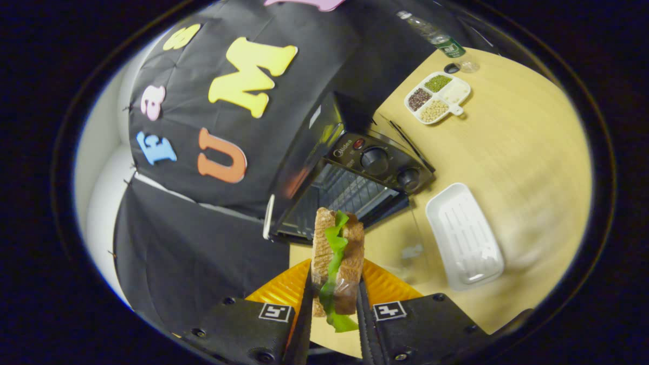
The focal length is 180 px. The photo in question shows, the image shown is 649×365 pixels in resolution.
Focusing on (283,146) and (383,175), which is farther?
(283,146)

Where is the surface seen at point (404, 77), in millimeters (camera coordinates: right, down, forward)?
(282, -433, 470)

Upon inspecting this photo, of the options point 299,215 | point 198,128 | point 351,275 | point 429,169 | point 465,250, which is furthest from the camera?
point 198,128

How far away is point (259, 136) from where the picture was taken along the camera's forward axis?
68.2cm

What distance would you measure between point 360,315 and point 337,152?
0.189 metres

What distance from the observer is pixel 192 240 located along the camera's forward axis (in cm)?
83.4

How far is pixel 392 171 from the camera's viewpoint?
0.791ft

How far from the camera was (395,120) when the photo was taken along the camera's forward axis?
42.2 cm

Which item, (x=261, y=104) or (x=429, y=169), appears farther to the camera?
(x=261, y=104)

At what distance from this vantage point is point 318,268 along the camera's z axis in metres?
0.102

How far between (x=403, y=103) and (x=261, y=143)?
1.896 feet

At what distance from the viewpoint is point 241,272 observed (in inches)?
38.54

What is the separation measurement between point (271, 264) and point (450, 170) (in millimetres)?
1138

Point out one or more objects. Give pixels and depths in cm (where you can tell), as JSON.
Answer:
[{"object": "empty white tray", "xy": [464, 238], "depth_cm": 17.4}, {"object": "water bottle", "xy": [437, 40]}, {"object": "black electric oven", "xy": [361, 170], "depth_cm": 23.6}]

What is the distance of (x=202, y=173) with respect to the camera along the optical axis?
0.823 m

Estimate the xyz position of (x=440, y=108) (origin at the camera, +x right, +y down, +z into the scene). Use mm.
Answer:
(234, -177, 270)

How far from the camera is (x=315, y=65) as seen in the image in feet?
1.546

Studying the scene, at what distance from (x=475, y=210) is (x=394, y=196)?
15.9 cm
